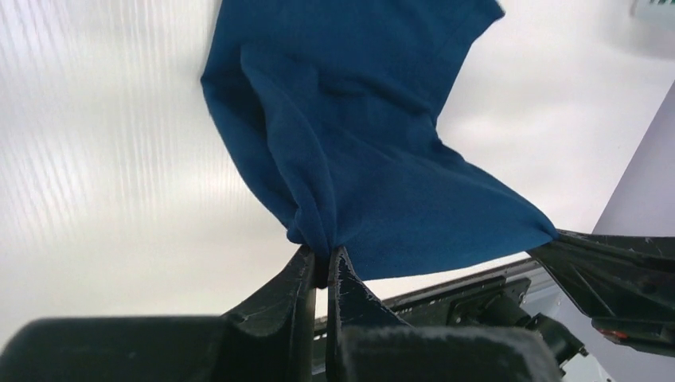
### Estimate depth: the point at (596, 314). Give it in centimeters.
24.9

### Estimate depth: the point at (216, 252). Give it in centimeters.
31.2

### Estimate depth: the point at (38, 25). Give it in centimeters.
19.3

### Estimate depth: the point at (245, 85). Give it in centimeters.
23.9

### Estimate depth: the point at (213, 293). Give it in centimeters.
33.1

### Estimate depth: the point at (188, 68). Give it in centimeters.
23.6

